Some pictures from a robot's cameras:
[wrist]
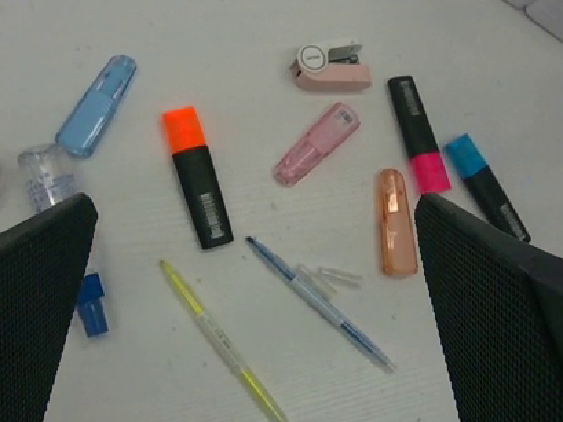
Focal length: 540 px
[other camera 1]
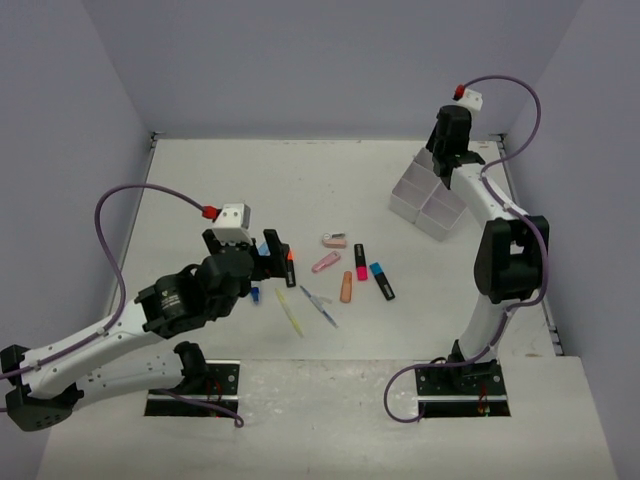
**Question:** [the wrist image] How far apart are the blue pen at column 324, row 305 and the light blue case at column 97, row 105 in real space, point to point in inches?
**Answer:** 8.6 inches

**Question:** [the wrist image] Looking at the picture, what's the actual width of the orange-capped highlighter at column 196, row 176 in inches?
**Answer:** 1.0 inches

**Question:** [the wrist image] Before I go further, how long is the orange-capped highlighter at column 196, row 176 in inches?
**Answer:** 4.1 inches

